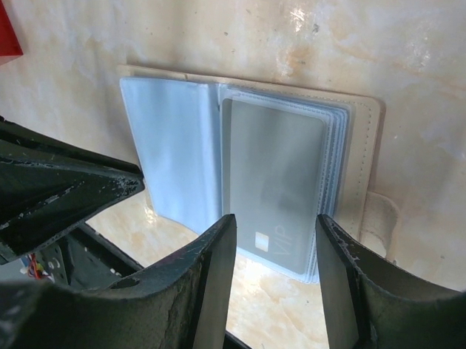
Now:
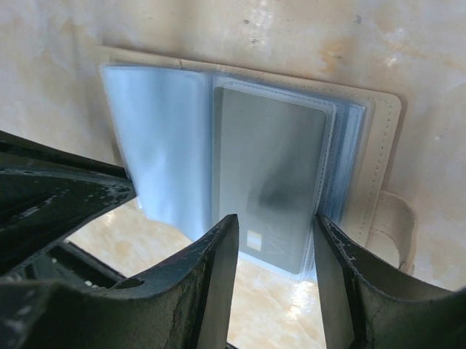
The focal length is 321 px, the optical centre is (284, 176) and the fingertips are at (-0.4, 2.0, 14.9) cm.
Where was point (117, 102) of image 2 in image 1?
[128, 107]
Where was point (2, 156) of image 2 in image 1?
[30, 152]
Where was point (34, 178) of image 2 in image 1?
[56, 171]
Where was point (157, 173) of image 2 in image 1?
[165, 171]
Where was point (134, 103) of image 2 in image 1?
[141, 108]
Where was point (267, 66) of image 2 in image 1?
[245, 73]
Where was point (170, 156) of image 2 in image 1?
[176, 156]
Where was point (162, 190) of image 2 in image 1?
[170, 187]
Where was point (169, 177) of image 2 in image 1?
[175, 175]
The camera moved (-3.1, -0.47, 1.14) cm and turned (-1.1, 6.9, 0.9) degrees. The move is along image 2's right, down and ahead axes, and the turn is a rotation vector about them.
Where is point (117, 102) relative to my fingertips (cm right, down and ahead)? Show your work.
Same point in image 1: (128, 107)
Lens distortion: small
Corrected for the turn = (128, 107) rotated by (1.1, -6.9, -0.9) degrees = (75, 98)
Parallax in x = 75 - 117 = -42 px
Pixels from centre = 75 - 284 = -209 px
Depth = (focal length · move right - pixels from centre · move ahead) / parallax = (321 · (-3.1) - (-209) · 1.14) / (-42) = (-995.1 - (-238.26)) / (-42) = -756.84 / (-42) = 18.0 cm
Right of the camera = (x - centre x) · depth / focal length = (117 - 284) · 18.0 / 321 = -9.4 cm
Down from the camera = (y - centre y) · depth / focal length = (102 - 176) · 18.0 / 321 = -4.1 cm
Offset = (right, down, depth) - fingertips = (-9.4, -4.1, 18.0) - (-0.4, 2.0, 14.9) = (-9.0, -6.1, 3.1) cm
If I closed now, would that point be between the fingertips? no
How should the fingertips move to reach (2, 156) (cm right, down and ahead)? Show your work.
Same point in image 1: (30, 152)
Lens distortion: small
Corrected for the turn = (30, 152) rotated by (1.1, -6.9, -0.9) degrees = (-41, 147)
Parallax in x = -41 - 2 = -43 px
Pixels from centre = -41 - 284 = -325 px
Depth = (focal length · move right - pixels from centre · move ahead) / parallax = (321 · (-3.1) - (-325) · 1.14) / (-43) = (-995.1 - (-370.5)) / (-43) = -624.6 / (-43) = 14.5 cm
Right of the camera ≈ -12.9 cm
Down from the camera ≈ -0.9 cm
Offset = (right, down, depth) - fingertips = (-12.9, -0.9, 14.5) - (-0.4, 2.0, 14.9) = (-12.5, -2.9, -0.4) cm
If I closed now, would that point be between the fingertips? no
